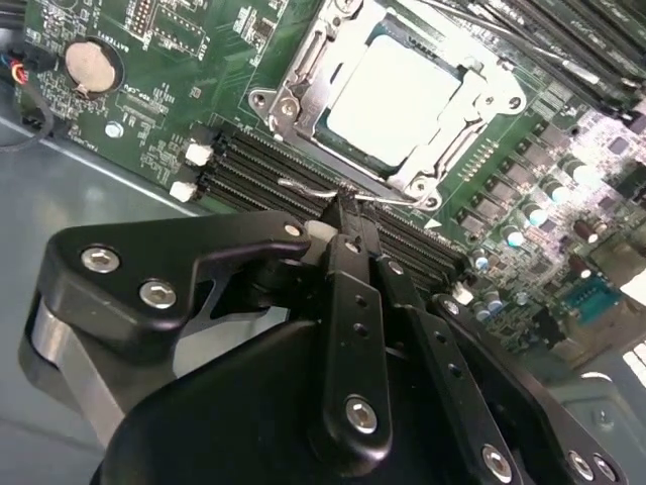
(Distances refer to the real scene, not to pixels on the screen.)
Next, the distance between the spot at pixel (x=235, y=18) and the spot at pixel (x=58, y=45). about 7.6 cm
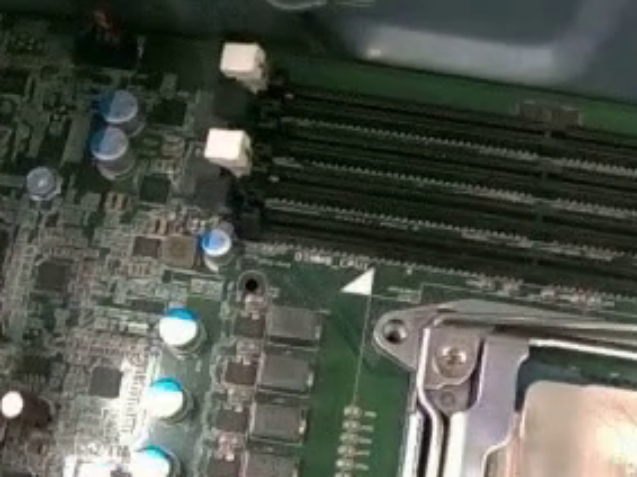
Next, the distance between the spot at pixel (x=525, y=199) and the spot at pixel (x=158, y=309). about 8.4 cm
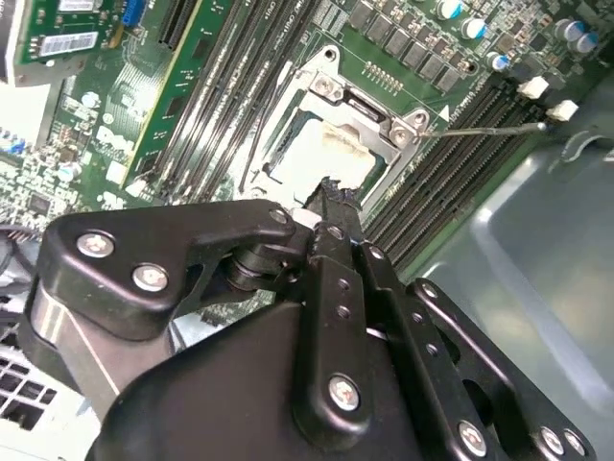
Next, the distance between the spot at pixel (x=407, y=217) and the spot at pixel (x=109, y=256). about 18.3 cm
